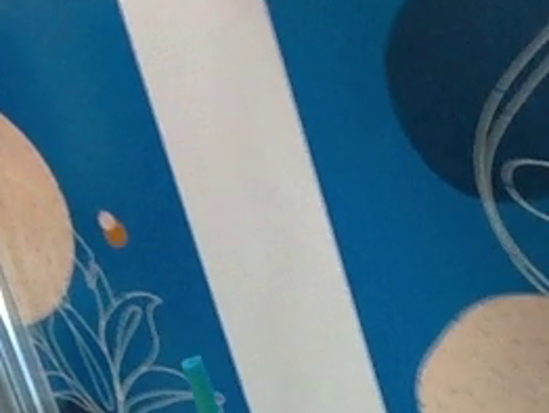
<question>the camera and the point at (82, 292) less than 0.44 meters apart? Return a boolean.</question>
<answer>false</answer>
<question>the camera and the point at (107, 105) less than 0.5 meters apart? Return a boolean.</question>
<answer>false</answer>
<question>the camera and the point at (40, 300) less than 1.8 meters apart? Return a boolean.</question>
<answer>true</answer>
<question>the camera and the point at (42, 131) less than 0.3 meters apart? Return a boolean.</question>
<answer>false</answer>
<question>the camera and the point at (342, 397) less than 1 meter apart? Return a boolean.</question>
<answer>true</answer>
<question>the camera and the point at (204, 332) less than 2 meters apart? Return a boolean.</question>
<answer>true</answer>
